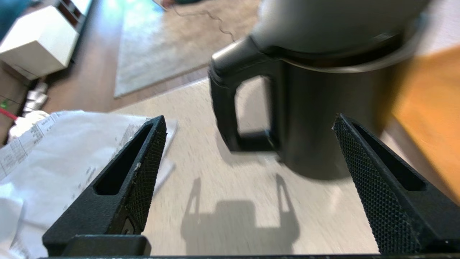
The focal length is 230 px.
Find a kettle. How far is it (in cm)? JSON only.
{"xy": [328, 49], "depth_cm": 14.5}
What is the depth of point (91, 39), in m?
2.587
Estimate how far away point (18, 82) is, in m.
2.126
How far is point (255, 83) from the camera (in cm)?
40.3
